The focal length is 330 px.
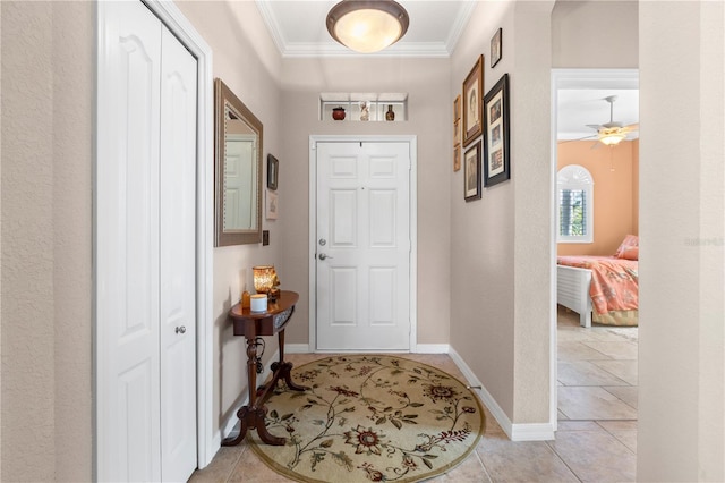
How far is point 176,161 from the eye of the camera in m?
1.52

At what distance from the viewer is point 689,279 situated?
80 centimetres

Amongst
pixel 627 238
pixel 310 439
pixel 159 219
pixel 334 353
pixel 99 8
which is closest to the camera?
pixel 99 8

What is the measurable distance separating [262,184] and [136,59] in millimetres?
1436

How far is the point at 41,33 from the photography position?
2.56 feet

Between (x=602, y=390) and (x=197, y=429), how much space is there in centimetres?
293

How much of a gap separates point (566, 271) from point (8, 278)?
553 centimetres

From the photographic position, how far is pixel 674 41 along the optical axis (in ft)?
2.75

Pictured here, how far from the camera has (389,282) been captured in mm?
3355

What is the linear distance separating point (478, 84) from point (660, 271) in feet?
6.68

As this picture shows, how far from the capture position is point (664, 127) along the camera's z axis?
0.87 m

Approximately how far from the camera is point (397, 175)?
3324mm

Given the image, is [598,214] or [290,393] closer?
[290,393]

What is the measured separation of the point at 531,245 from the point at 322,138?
224 centimetres

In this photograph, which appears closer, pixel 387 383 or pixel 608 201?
pixel 387 383

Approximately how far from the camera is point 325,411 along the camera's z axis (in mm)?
2254

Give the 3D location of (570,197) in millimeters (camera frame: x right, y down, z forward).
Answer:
(4277, -897, 6691)

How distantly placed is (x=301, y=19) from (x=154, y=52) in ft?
6.31

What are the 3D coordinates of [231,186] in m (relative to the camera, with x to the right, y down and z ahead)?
(-0.82, -0.35, 2.04)

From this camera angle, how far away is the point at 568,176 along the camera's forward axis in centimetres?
665

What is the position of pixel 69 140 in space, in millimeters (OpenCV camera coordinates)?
(-829, -287, 920)

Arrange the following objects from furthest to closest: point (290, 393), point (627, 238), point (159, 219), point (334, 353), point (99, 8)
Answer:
point (627, 238)
point (334, 353)
point (290, 393)
point (159, 219)
point (99, 8)

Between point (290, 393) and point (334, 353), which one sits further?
point (334, 353)
